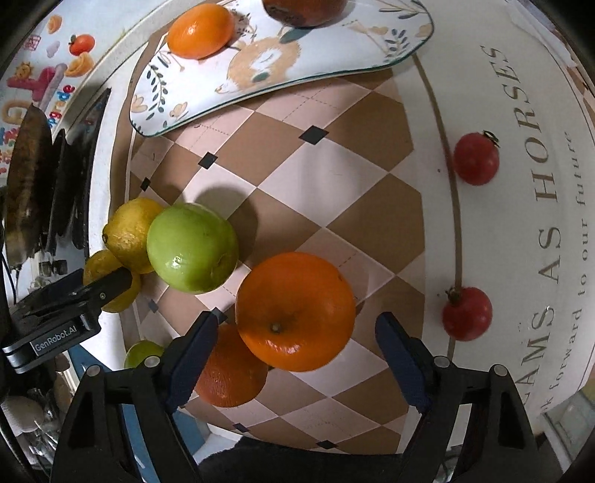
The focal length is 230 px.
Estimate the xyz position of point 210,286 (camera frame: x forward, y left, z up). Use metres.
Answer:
(0.124, 0.049, -0.019)

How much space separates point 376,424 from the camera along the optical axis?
0.435ft

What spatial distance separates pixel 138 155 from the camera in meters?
0.19

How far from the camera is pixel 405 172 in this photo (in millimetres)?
119

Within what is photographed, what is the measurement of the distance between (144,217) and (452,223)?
19.7 cm

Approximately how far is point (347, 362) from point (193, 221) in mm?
128

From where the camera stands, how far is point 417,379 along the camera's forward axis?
0.06m

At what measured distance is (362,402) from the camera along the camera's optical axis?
0.14 m

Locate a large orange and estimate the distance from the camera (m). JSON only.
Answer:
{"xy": [296, 310], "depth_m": 0.097}

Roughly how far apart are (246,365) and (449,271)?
131mm

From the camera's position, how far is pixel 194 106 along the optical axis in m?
0.15

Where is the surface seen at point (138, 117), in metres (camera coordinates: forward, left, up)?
(0.153, 0.151, 0.130)

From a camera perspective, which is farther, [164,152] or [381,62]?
[164,152]

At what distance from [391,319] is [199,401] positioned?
0.21m

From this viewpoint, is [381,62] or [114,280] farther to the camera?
[114,280]

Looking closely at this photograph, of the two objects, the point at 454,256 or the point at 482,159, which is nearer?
the point at 482,159

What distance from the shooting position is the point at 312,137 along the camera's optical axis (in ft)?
0.44

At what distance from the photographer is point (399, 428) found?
0.13 m
